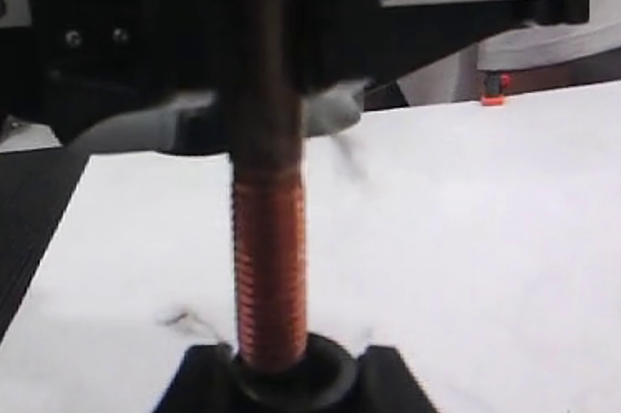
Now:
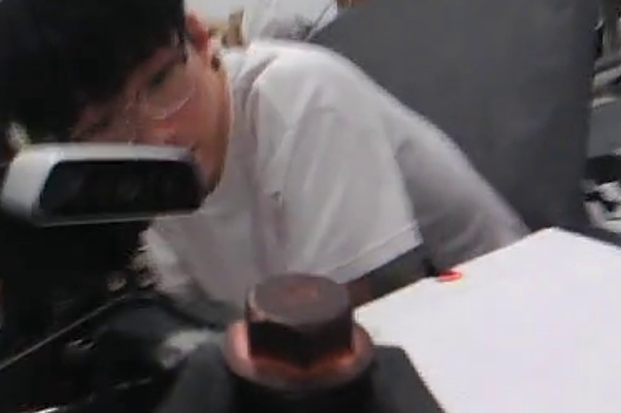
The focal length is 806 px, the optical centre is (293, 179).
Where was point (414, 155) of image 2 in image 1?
out of view
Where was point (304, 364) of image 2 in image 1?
moved
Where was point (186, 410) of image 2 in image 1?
on the gripper
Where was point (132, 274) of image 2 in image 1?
moved
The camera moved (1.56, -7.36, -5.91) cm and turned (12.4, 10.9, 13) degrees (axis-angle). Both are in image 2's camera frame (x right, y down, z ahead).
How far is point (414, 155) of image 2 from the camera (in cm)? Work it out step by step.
Match in image 1: out of view, so can't triangulate
Estimated depth ≈ 85.5 cm
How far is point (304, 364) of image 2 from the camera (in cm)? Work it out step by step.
Match in image 1: it moved, so can't triangulate
Estimated depth ≈ 10.0 cm
